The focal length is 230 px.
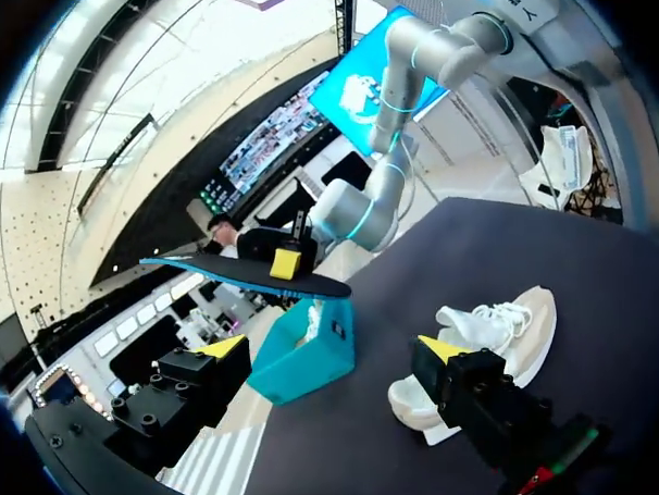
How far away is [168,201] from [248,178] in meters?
2.772

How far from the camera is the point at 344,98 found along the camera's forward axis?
4.490ft

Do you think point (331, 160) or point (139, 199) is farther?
point (331, 160)

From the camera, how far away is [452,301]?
459mm

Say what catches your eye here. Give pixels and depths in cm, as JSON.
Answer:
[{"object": "shoe", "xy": [486, 329], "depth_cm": 20.5}, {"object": "teal box", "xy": [302, 357], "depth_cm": 51.1}, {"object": "held insole", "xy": [249, 275], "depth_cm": 21.0}]

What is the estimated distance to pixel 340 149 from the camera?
7.191 m

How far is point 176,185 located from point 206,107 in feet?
8.567

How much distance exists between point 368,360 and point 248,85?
21.514 ft

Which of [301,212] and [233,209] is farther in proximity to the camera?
[233,209]

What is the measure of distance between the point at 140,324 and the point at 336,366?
6.879 m

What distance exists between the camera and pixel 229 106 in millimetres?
4811

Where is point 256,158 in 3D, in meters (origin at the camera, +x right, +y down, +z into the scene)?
(-2.311, -2.813, 6.616)

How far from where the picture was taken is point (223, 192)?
6901mm

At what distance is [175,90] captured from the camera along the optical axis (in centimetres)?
345.3

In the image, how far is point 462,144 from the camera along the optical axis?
3.573m

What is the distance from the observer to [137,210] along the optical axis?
5.051 meters

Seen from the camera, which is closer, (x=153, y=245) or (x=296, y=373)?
(x=296, y=373)

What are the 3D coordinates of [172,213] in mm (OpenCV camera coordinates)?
(-5314, -1169, 6422)
